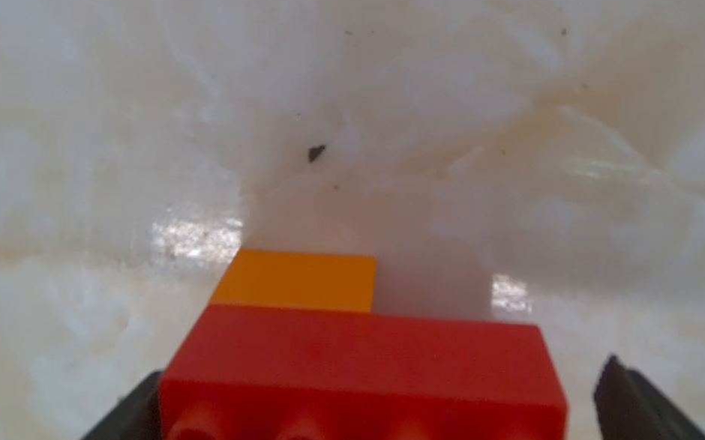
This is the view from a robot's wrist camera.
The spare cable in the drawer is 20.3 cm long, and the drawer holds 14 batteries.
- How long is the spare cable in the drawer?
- The spare cable is 20.3 cm long.
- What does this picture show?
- It shows a blurry close-up of a red toy-like brick with an orange piece beside it, above a shiny, pale marbled surface.
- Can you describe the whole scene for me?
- A red brick with rounded studs fills the lower middle of the view, with a smaller orange block showing just behind it. Dark shapes, probably gripper fingers, peek in at the bottom on either side. The surface underneath is glossy and cream-coloured with marble-like veins, bright reflections and a few dark specks.
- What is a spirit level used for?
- A spirit level is used to check whether a surface is perfectly horizontal or vertical.
- Please determine whether the spot at (504, 439) is closer to the camera than the orange brick at (298, 282).
- yep
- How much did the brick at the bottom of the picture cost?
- The photo can't tell me that.
